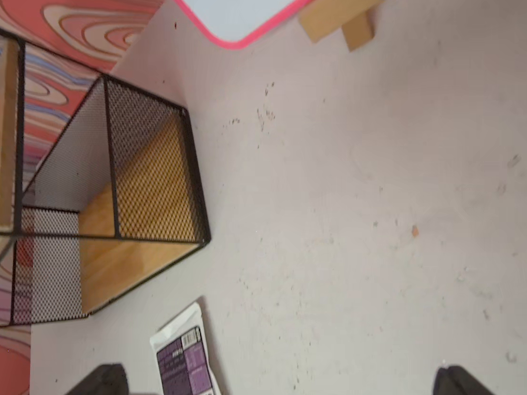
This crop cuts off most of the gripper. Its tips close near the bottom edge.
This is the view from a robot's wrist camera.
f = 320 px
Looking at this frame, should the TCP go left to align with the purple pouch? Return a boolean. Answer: True
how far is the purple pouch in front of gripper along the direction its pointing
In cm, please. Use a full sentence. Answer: Measured along the approach axis, the fingertips are short of the purple pouch by 13.7 cm.
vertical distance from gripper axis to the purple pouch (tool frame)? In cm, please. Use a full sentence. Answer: In the eye-in-hand camera, the up/down gap between the gripper's aim and the purple pouch is 20.4 cm down.
